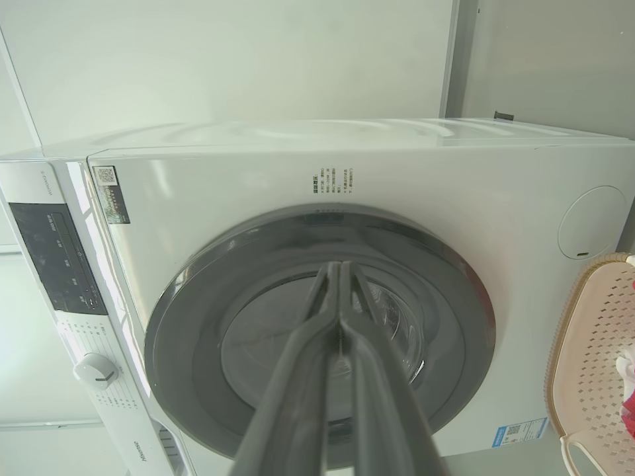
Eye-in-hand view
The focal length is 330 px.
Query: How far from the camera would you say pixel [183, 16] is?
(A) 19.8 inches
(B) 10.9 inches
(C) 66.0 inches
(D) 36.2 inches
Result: (D)
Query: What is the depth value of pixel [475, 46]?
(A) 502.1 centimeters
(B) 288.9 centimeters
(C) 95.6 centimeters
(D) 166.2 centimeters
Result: (C)
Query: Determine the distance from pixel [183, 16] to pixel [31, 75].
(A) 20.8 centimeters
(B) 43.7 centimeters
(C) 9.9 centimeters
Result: (B)
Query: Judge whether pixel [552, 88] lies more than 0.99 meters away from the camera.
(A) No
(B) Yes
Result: (A)
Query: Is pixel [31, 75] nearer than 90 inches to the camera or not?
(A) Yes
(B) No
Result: (A)
